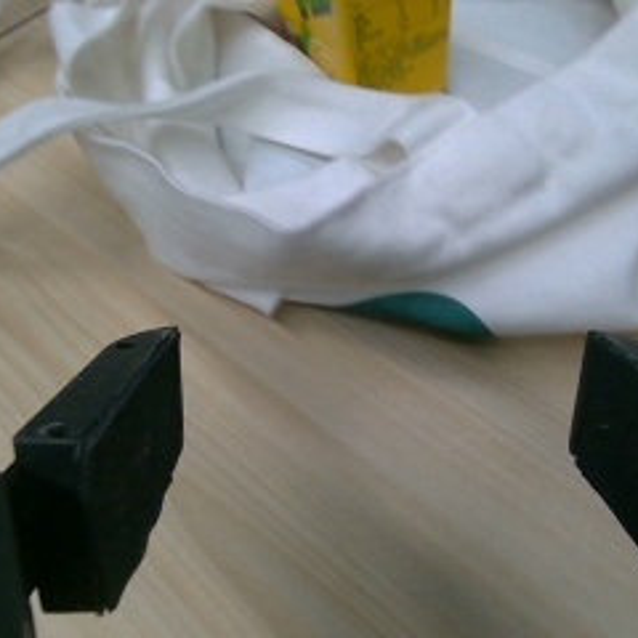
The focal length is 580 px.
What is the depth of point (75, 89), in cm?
19.0
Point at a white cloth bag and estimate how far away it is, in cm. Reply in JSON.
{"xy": [543, 203], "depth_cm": 14.9}
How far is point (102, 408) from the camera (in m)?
0.071
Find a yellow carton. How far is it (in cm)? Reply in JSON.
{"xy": [373, 41], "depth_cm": 18.9}
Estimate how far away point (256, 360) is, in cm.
17.8
